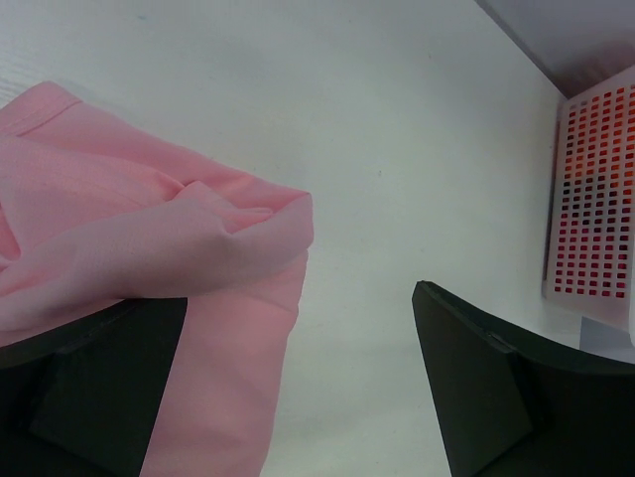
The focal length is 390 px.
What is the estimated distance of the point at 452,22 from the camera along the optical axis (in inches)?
14.61

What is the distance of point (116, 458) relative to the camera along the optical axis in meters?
0.10

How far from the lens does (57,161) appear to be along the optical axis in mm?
162

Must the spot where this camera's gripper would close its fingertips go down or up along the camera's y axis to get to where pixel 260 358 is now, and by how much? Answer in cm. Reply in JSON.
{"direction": "down", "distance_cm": 4.5}

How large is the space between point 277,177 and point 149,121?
0.08 metres

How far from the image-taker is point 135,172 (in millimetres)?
184

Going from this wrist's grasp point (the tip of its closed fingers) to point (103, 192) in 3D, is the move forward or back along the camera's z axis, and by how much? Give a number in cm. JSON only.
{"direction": "forward", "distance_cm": 2.1}

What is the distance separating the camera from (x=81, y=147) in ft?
0.56

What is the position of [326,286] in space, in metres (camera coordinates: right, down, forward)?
(0.010, 0.031, 0.283)

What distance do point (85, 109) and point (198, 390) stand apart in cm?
13.9

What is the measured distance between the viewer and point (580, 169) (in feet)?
1.55

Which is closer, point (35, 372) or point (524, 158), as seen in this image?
point (35, 372)

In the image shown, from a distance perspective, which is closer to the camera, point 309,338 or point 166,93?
point 166,93

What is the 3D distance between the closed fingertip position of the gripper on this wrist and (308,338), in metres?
0.13

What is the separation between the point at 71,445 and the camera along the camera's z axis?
0.08 metres

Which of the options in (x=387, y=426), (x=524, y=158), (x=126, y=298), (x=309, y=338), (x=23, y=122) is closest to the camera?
(x=126, y=298)

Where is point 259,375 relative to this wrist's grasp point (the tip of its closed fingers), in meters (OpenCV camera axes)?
(-0.024, 0.054, 0.062)

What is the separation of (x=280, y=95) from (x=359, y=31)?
0.10 m

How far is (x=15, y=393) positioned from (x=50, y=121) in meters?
0.14

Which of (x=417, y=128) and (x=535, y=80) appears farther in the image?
(x=535, y=80)

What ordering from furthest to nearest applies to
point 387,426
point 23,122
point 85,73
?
point 387,426 > point 85,73 > point 23,122

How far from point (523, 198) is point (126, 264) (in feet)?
1.53

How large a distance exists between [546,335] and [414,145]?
350mm

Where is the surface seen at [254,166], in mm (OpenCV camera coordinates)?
(-37, -49, 245)

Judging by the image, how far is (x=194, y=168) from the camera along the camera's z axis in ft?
0.67

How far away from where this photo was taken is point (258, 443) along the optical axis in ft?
0.70

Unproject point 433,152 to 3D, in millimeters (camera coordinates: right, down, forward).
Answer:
(110, -84, 355)
